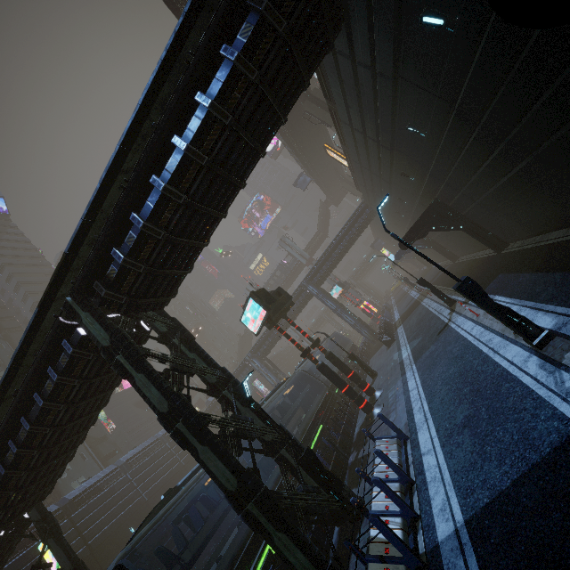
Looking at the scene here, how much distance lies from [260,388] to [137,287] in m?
54.3

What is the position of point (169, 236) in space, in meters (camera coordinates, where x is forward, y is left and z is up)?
(9.23, 3.74, 1.57)

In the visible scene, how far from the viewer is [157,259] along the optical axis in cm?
956

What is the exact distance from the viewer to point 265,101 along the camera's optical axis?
8.62 m

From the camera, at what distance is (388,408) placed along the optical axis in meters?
14.2

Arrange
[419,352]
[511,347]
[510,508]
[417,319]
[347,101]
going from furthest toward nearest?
[417,319] > [419,352] > [347,101] > [511,347] > [510,508]

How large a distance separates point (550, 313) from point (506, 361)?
5.99 ft

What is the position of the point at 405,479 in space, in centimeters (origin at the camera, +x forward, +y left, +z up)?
(786, -333, -537)

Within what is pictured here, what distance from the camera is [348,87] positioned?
1271 centimetres

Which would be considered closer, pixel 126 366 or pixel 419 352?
pixel 126 366

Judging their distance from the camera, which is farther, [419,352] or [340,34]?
[419,352]

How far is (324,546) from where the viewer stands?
9.20 metres

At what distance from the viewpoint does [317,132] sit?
3841cm

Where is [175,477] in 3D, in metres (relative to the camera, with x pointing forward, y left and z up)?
(34.47, 13.20, -23.32)

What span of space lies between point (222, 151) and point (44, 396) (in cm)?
1101

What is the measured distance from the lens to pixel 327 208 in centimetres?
6303

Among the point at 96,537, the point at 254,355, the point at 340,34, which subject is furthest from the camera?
the point at 254,355

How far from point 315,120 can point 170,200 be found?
111 ft

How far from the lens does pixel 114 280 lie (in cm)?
942

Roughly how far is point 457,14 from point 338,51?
524cm

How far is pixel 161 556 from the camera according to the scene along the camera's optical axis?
8.34 metres

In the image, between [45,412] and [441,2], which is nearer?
[441,2]

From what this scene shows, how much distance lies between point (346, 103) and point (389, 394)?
1549 centimetres
